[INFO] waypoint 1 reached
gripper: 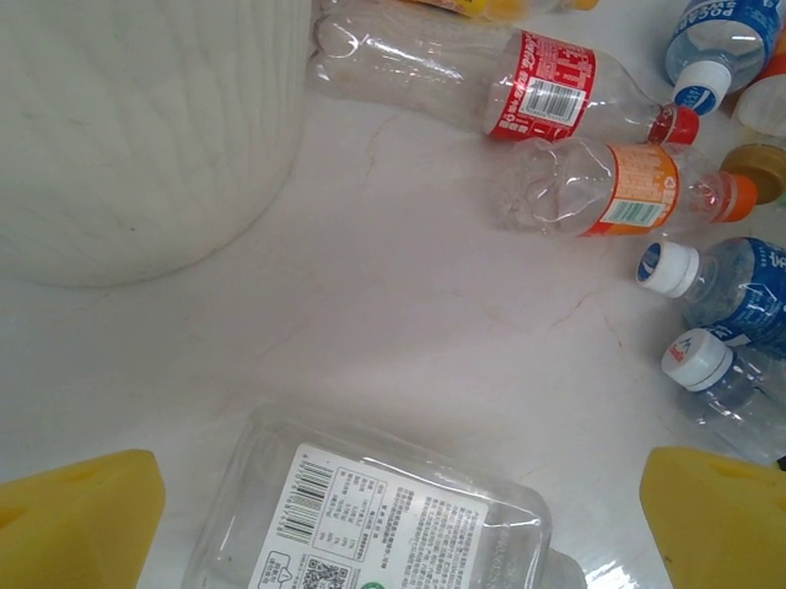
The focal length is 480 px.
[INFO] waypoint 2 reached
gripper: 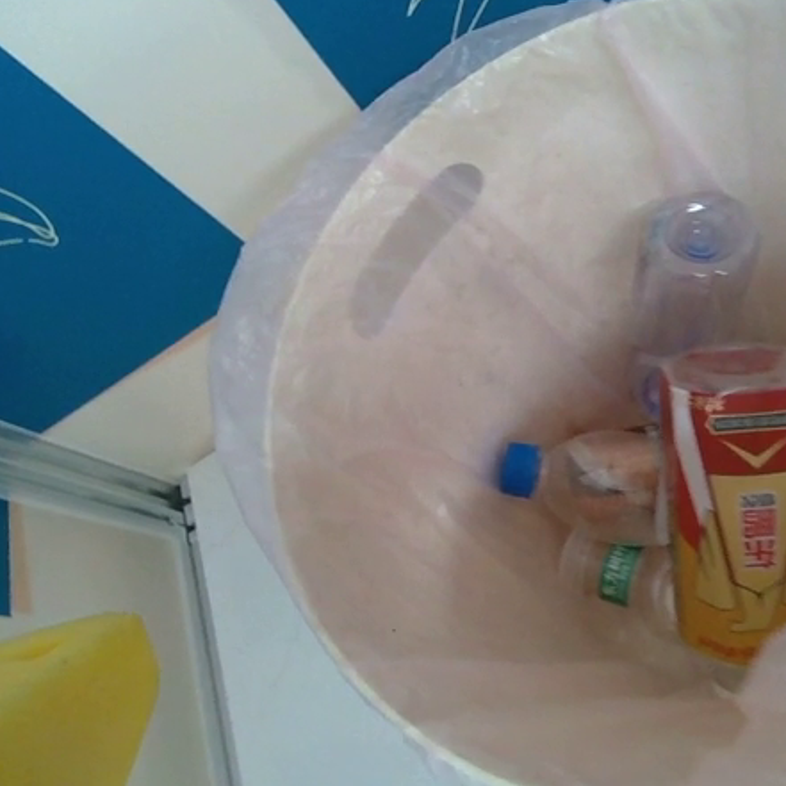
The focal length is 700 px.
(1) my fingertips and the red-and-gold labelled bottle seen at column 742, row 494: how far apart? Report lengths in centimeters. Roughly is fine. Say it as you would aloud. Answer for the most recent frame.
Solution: Twenty-three centimetres.
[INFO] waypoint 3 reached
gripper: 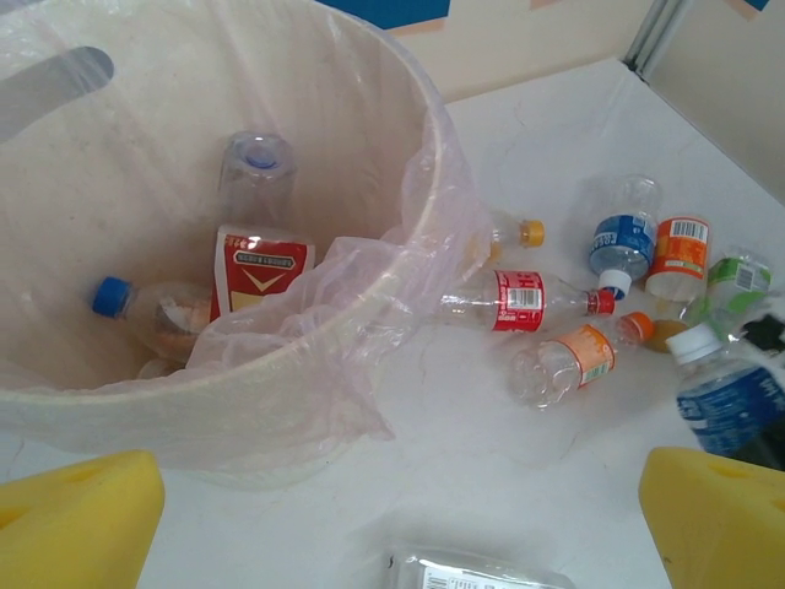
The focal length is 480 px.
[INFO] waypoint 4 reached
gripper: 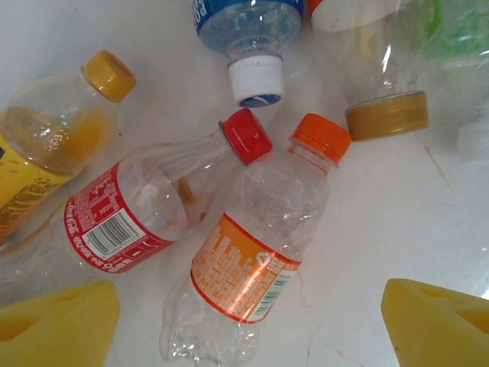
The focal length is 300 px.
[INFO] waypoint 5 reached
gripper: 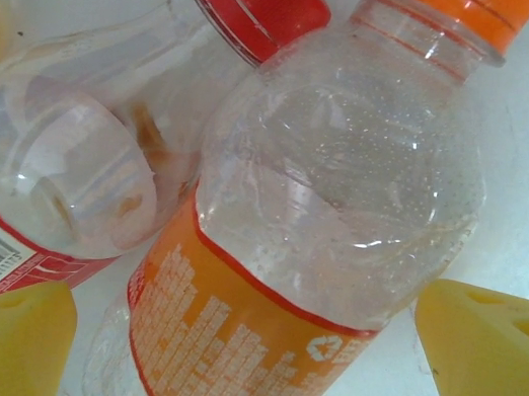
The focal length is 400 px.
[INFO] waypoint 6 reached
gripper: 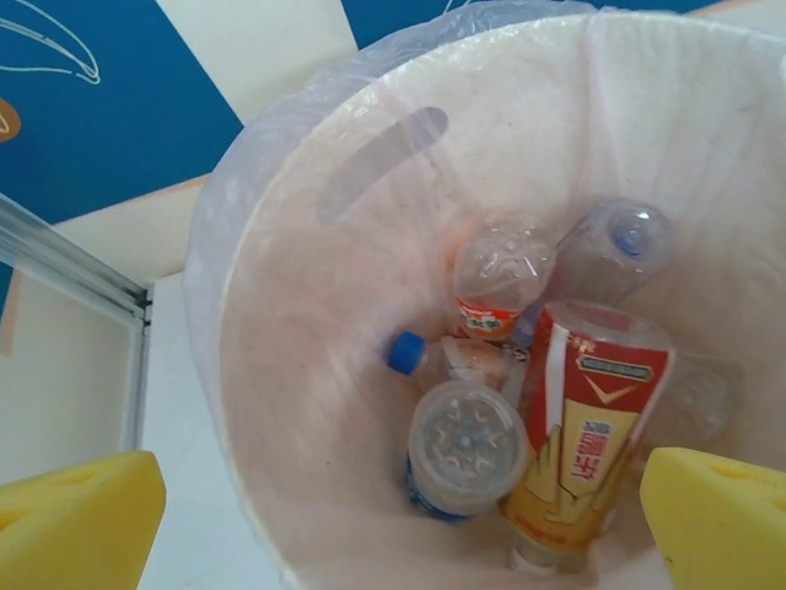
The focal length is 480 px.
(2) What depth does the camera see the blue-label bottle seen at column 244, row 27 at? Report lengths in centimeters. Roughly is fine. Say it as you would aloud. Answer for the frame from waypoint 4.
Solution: Sixteen centimetres.
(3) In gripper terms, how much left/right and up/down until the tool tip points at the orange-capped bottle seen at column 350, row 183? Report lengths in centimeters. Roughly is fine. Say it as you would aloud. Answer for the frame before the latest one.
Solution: Two centimetres right, then four centimetres up.
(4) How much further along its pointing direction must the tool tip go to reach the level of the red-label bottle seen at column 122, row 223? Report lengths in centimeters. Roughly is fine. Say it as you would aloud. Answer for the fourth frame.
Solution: Seven centimetres.
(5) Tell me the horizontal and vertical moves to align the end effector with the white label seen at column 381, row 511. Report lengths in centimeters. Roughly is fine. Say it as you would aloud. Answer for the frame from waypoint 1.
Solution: One centimetre left, then nine centimetres down.
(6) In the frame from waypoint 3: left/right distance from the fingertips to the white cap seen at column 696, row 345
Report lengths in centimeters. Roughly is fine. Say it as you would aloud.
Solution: Twenty-one centimetres right.
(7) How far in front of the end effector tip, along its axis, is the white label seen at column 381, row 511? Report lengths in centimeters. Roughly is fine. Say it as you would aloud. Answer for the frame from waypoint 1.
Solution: Seven centimetres.
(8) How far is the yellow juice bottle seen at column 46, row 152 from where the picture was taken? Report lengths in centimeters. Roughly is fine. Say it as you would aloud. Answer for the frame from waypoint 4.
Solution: Twenty centimetres.
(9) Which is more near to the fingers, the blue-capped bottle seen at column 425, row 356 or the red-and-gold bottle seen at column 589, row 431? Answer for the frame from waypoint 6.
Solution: The red-and-gold bottle.
